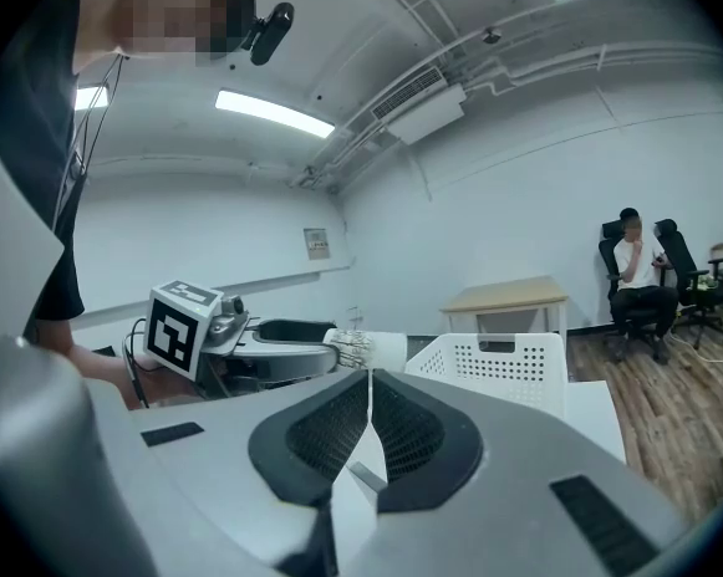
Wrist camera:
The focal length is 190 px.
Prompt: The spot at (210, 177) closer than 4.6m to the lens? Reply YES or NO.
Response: YES

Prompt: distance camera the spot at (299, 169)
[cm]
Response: Depth: 247.8cm.

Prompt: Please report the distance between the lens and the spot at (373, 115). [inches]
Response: It's 64.4in away.

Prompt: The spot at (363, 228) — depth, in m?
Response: The spot at (363, 228) sits about 3.247m away.

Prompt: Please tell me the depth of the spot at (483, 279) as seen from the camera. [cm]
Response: It's roughly 209.9cm from the lens.

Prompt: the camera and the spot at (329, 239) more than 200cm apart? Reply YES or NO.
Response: YES

